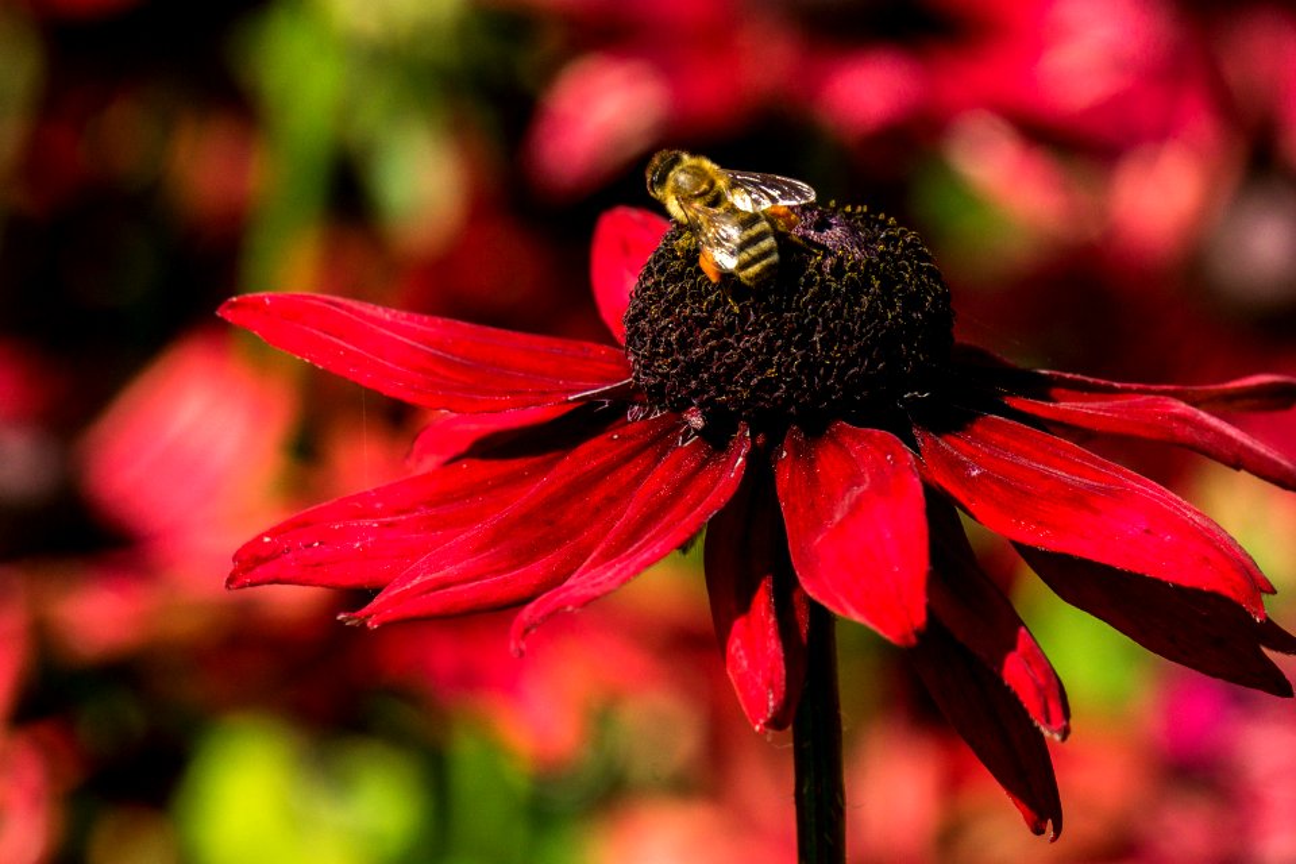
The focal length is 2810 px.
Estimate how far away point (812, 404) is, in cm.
19.3
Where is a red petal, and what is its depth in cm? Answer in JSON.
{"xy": [427, 351], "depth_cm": 20.5}
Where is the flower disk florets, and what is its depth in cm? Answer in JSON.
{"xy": [793, 323], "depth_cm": 19.3}
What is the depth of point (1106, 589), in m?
0.19
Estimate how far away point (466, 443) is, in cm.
20.7
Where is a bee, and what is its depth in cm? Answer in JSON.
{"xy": [728, 212], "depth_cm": 19.5}
